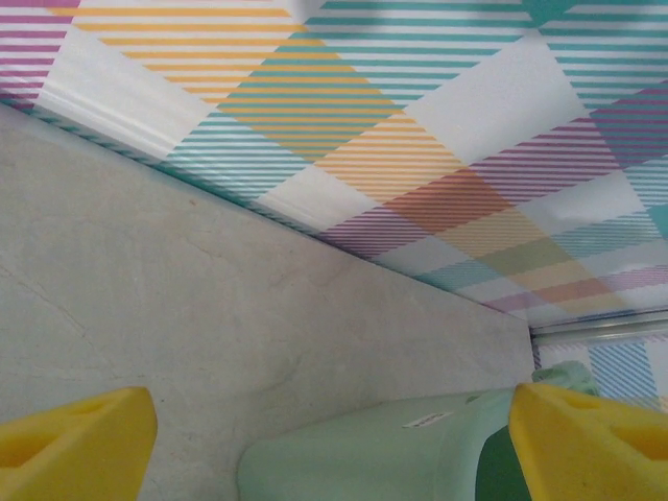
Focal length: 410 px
The distance between the lens and point 344,41 is 22.4 centimeters.
The distance between the lens and point 599,365 is 74.5 centimeters.
The distance between the lens and point 212,184 is 35.4 centimeters.
The distance between the lens and point 431,186 is 35.4 centimeters.
The distance between the lens and point 660,253 is 47.2 centimeters.
